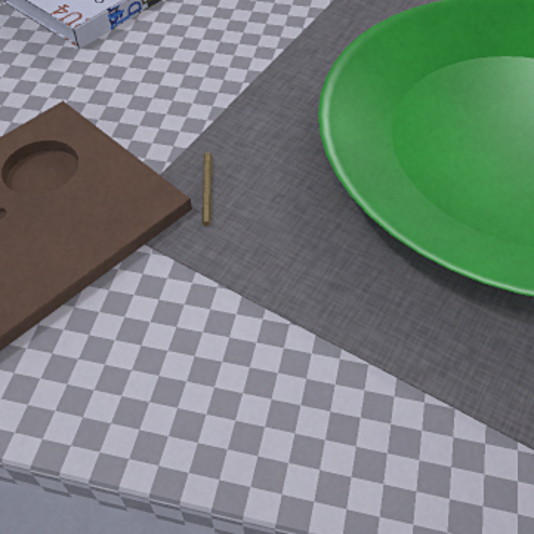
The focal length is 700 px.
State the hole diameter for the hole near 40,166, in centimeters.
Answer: 4
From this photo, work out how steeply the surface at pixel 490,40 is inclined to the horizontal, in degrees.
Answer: 22
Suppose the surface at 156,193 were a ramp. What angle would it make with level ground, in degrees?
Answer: 0
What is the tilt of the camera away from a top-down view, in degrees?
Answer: 36
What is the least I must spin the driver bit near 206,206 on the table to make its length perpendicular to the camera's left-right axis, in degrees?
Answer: 1
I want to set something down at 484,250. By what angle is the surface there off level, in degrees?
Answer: 22
